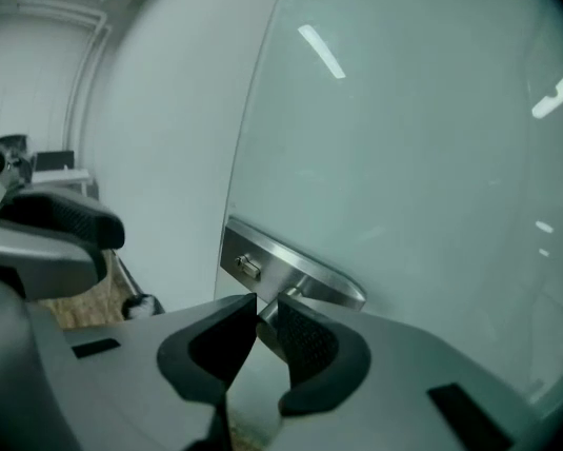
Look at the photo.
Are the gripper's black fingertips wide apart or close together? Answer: The black fingertips are close together.
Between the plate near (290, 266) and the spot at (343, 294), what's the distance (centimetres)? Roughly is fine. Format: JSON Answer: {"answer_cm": 6}
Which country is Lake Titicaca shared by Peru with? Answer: Bolivia
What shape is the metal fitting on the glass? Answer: A long strip with a curved edge
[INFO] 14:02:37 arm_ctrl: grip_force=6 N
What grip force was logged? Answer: The logged grip force was 6 N.
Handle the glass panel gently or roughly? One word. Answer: Gently
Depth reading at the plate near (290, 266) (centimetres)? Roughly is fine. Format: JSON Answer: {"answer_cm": 15}
